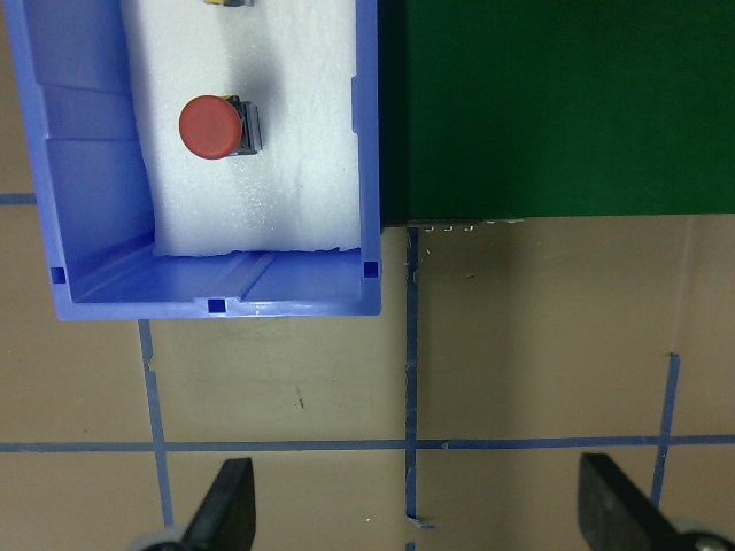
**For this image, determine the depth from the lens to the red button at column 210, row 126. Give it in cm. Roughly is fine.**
Approximately 33 cm

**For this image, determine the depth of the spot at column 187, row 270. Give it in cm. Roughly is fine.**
Approximately 39 cm

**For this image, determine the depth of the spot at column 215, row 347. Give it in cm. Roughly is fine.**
Approximately 48 cm

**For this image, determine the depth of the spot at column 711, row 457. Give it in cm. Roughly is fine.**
Approximately 51 cm

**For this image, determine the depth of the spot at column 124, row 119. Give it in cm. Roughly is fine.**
Approximately 39 cm

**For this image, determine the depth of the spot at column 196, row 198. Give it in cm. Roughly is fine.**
Approximately 41 cm

